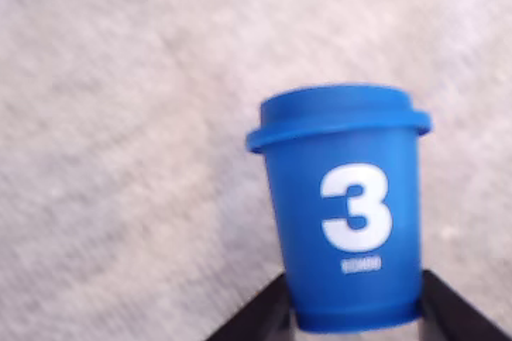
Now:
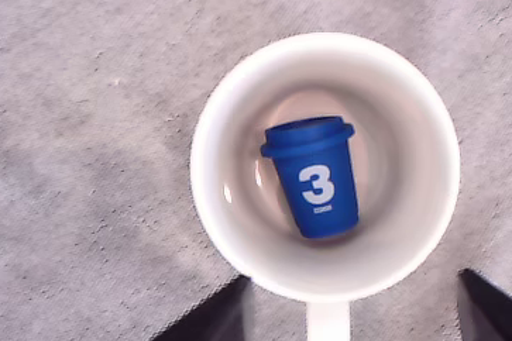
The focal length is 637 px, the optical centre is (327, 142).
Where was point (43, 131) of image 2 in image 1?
hidden
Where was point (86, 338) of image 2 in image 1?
out of view
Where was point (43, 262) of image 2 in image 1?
out of view
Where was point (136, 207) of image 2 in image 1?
out of view
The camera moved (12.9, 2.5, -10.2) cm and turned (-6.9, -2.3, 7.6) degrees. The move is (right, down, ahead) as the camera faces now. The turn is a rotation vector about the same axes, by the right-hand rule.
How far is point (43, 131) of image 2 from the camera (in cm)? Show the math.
Same point in image 1: hidden, so can't triangulate
Depth ≈ 26.9 cm
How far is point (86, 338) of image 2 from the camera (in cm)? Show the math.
Same point in image 1: out of view, so can't triangulate
Depth ≈ 26.8 cm
